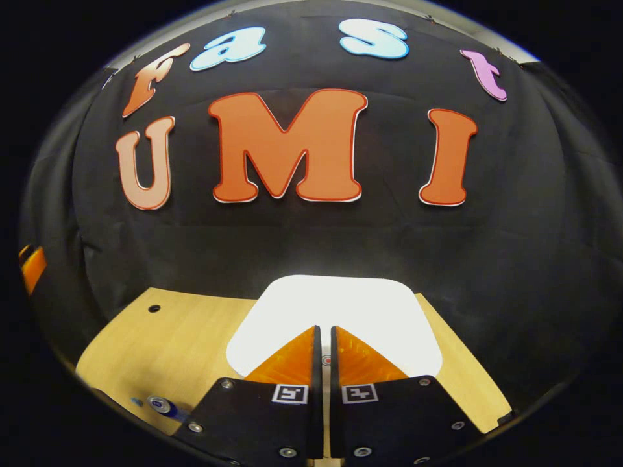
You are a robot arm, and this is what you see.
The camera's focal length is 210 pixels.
line length the wooden table at (178, 337) to the surface at (356, 249): 0.595 m.
spatial distance the surface at (421, 135) to the surface at (333, 134): 0.205 m.
the wooden table at (178, 337) camera range: 0.437 m.
the surface at (314, 91) distance to camera: 0.344 m.
the surface at (259, 151) camera range: 0.410 m.
